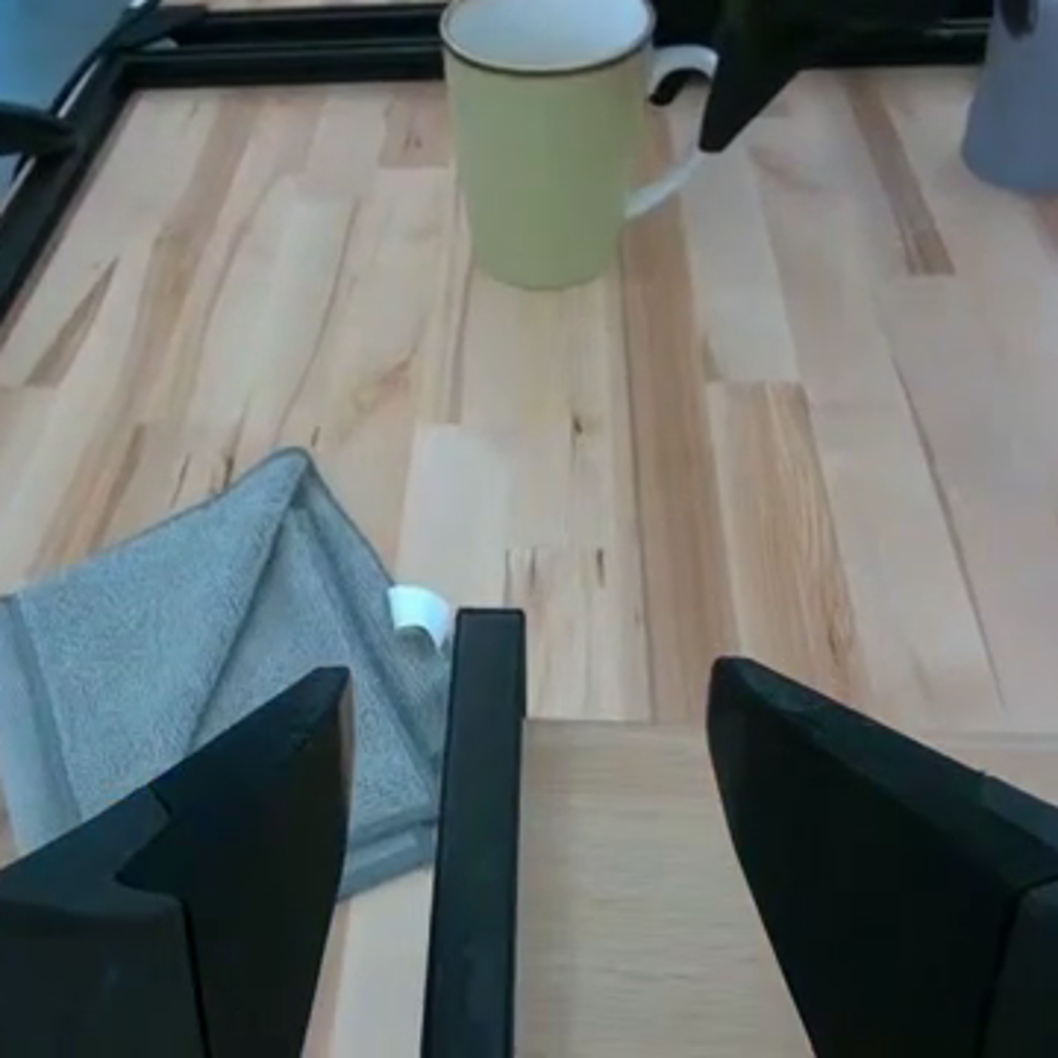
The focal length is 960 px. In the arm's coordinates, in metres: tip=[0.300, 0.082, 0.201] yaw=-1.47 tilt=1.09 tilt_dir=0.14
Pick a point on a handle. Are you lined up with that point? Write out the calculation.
Handle: at (686, 57)
Where the gripper would land if lowered straight down: (530, 819)
Offset right in the image ≈ 0.098 m
Offset up in the image ≈ 0.405 m
Image right, in the arm's axes = (cos(yaw), sin(yaw)) = (cos(-1.47), sin(-1.47)) = (0.101, -0.995)
Image up, in the arm's axes = (-sin(yaw), cos(yaw)) = (0.995, 0.101)
Move = offset right × image right + offset up × image up = 0.098 × (0.101, -0.995) + 0.405 × (0.995, 0.101) = (0.413, -0.057) m
New position = tip + move = (0.300, 0.082) + (0.413, -0.057) = (0.713, 0.025) m
Distance to move = √(0.413² + (-0.057)²) = 0.417 m
Lined up (within 0.02 m)? 0.417 ≥ 0.02, so no
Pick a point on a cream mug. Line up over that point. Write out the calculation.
Cream mug: at (556, 69)
Where the gripper would land if lowered straight down: (530, 819)
Offset right in the image ≈ 0.034 m
Offset up in the image ≈ 0.351 m
Image right, in the arm's axes = (cos(yaw), sin(yaw)) = (cos(-1.47), sin(-1.47)) = (0.101, -0.995)
Image up, in the arm's axes = (-sin(yaw), cos(yaw)) = (0.995, 0.101)
Move = offset right × image right + offset up × image up = 0.034 × (0.101, -0.995) + 0.351 × (0.995, 0.101) = (0.353, 0.002) m
New position = tip + move = (0.300, 0.082) + (0.353, 0.002) = (0.653, 0.084) m
Distance to move = √(0.353² + 0.002²) = 0.353 m
Lined up to begin with (within 0.02 m)? 0.353 ≥ 0.02, so no
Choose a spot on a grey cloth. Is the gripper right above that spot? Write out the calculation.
Grey cloth: at (145, 645)
Where the gripper would land if lowered straight down: (530, 819)
Offset right in the image ≈ -0.132 m
Offset up in the image ≈ 0.145 m
Image right, in the arm's axes = (cos(yaw), sin(yaw)) = (cos(-1.47), sin(-1.47)) = (0.101, -0.995)
Image up, in the arm's axes = (-sin(yaw), cos(yaw)) = (0.995, 0.101)
Move = offset right × image right + offset up × image up = -0.132 × (0.101, -0.995) + 0.145 × (0.995, 0.101) = (0.131, 0.146) m
New position = tip + move = (0.300, 0.082) + (0.131, 0.146) = (0.431, 0.228) m
Distance to move = √(0.131² + 0.146²) = 0.196 m
Lined up (within 0.02 m)? 0.196 ≥ 0.02, so no
